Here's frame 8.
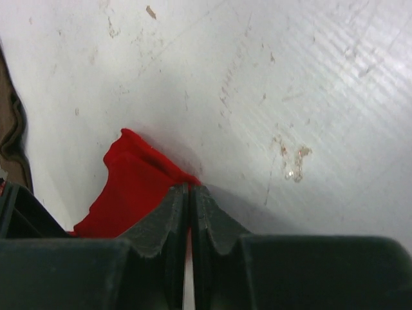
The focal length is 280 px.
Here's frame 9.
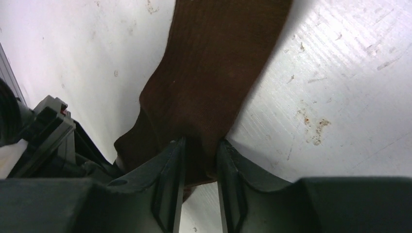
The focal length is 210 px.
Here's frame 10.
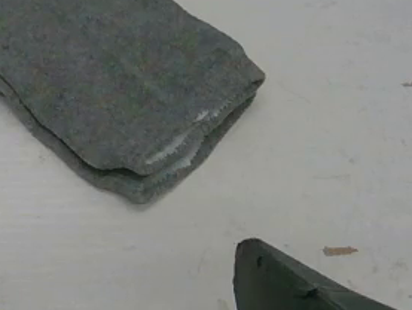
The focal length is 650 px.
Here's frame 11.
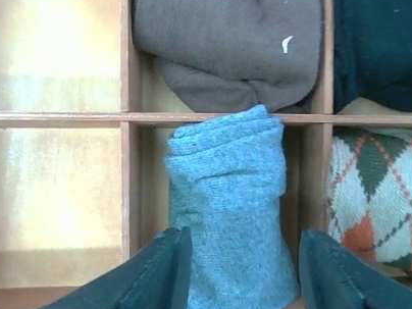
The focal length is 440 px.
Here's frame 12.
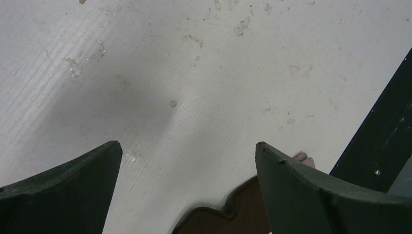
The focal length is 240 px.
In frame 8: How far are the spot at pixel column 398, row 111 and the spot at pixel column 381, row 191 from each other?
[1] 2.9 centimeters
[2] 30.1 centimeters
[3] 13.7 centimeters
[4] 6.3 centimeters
1
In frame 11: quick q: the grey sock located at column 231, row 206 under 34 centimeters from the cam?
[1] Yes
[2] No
1
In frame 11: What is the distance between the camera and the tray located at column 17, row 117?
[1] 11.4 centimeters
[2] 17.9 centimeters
2
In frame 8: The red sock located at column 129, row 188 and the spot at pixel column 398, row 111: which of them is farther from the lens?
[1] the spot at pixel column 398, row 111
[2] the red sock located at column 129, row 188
2
